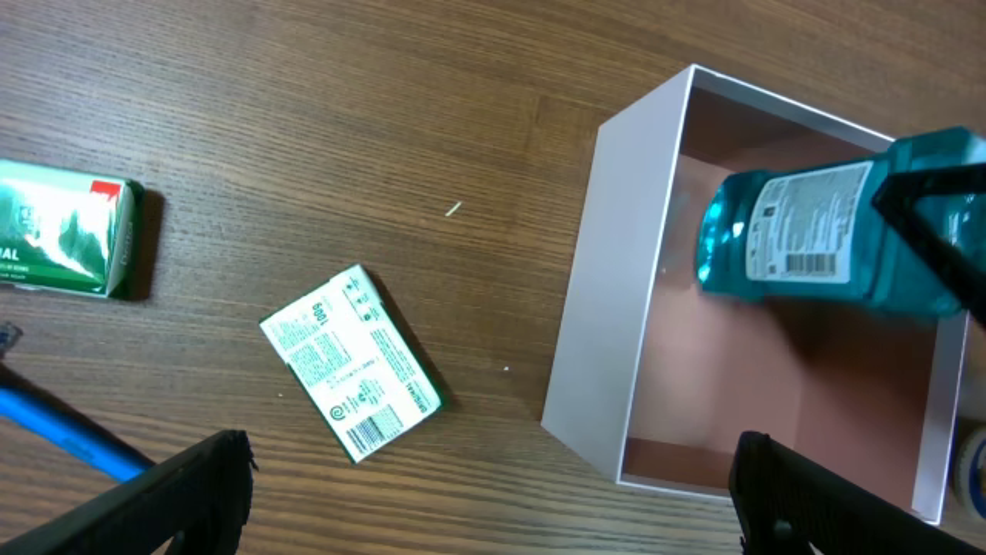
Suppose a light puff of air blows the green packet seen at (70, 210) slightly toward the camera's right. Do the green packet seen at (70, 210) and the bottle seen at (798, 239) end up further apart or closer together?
closer together
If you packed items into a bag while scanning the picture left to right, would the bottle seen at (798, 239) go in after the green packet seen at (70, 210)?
yes
